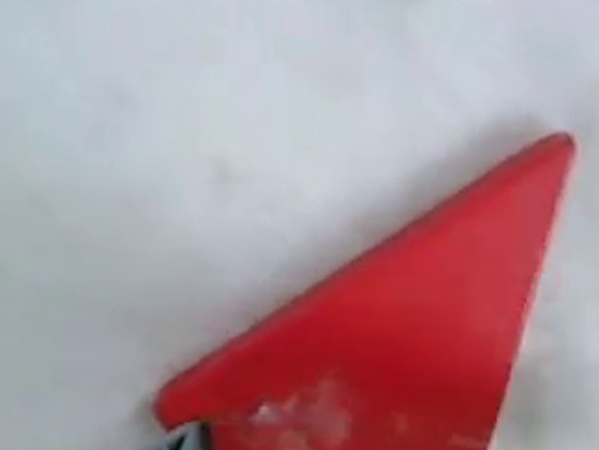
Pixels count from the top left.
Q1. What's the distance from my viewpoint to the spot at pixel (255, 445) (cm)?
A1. 12 centimeters.

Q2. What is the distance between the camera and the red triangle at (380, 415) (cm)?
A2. 12 centimeters.

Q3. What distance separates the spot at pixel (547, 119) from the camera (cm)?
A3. 12 centimeters.

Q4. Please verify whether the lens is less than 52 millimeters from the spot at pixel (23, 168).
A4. Nope.

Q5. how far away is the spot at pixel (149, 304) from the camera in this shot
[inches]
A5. 5 inches.

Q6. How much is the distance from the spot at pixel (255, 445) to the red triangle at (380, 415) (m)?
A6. 0.02 meters.

